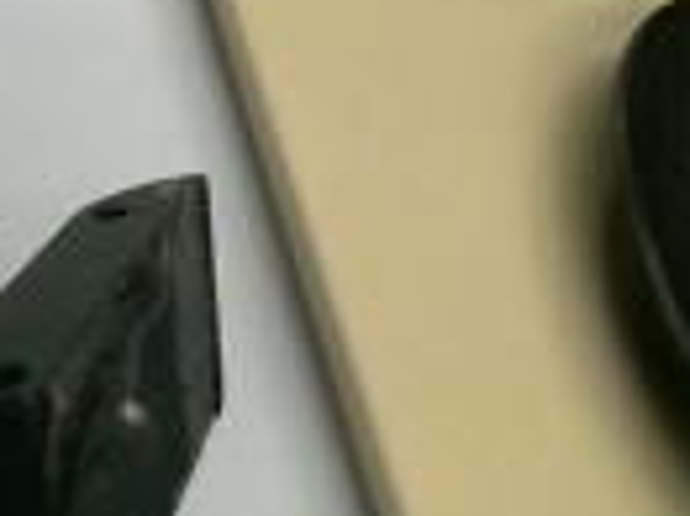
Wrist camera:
From where this photo was taken, how far away is the tray seen at (418,197) in cm? Answer in JSON.

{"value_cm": 25.6}

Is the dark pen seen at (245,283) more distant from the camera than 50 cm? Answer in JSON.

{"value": null}

